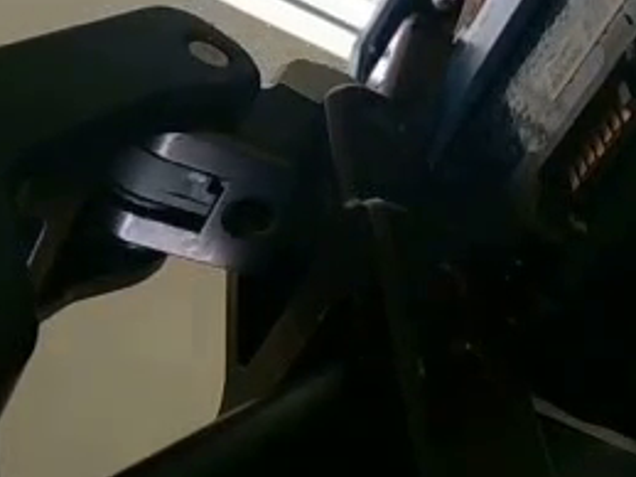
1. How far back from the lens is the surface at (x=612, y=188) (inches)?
3.7 in
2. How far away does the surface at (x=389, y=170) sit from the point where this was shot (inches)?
4.3 in
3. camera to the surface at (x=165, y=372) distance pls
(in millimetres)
1675 mm
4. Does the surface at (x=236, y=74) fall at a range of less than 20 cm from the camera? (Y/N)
Y
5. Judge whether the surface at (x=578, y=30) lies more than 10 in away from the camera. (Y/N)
N
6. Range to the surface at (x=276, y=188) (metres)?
0.107 m
